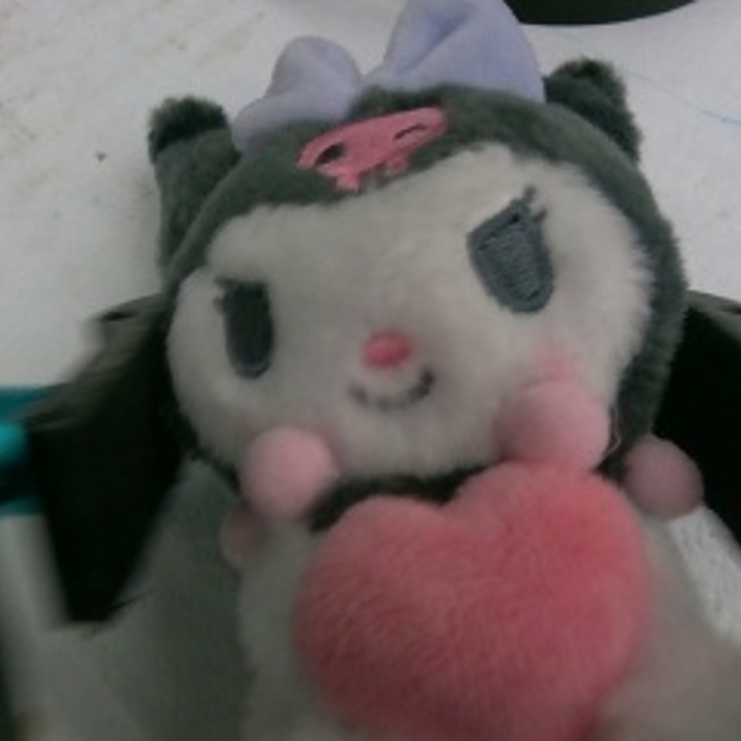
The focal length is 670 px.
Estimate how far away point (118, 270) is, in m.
0.124
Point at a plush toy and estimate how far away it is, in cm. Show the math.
Position in the image: (424, 279)
Endpoints: (177, 396), (670, 357)
Apparent size = √((670 - 177)² + (396 - 357)²) = 495 px
Physical size ≈ 5.1 cm
Distance from the camera = focal length × physical size / apparent size = 670 × 5.1 / 495 = 6.9 cm
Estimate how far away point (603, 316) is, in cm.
6.7
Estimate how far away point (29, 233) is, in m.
0.126
